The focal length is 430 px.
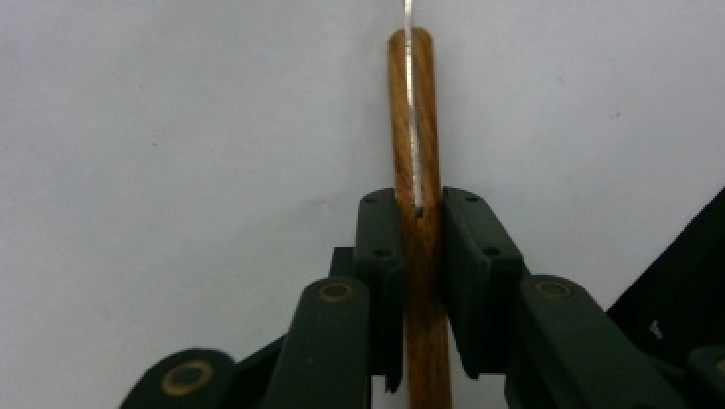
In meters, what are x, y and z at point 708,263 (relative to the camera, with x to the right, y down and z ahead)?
(0.095, 0.016, 0.112)

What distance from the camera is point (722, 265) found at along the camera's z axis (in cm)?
11.2

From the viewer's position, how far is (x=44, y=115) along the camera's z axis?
4.46 inches

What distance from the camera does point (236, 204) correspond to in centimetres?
11.3

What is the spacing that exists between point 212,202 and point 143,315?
3.5 cm

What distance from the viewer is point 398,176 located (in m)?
0.091

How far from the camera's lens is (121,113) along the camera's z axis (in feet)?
0.370

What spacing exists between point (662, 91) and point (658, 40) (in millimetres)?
14

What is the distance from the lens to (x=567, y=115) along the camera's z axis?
110 millimetres

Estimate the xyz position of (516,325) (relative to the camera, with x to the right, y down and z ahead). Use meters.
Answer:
(0.024, 0.019, 0.065)

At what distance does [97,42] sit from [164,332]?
0.077m

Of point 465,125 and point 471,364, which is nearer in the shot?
point 471,364

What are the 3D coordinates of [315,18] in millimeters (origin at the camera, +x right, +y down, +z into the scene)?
(-12, -48, 110)

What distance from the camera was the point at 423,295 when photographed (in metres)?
0.090

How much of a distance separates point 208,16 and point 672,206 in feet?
0.435

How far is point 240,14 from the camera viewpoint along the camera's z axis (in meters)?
0.110

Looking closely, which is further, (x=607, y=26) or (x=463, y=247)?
(x=607, y=26)

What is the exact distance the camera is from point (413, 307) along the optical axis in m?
0.090

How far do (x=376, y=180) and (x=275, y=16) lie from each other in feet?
0.163

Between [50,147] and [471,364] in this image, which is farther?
[50,147]

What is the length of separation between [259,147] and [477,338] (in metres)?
0.072
